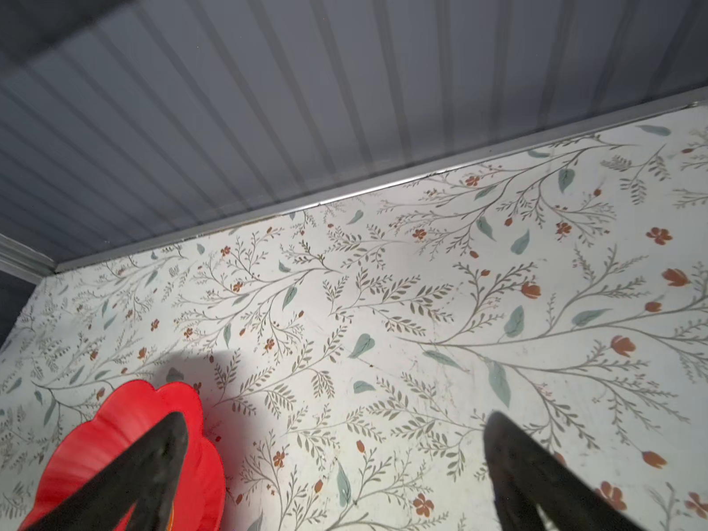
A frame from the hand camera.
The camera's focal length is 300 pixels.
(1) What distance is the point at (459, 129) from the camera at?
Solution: 40.0 cm
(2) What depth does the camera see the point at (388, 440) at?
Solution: 27.6 cm
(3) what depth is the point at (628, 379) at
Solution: 24.6 cm
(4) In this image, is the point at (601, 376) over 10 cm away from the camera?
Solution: yes
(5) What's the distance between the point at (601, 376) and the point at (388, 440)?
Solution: 18.0 cm
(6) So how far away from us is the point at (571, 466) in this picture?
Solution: 23.3 cm
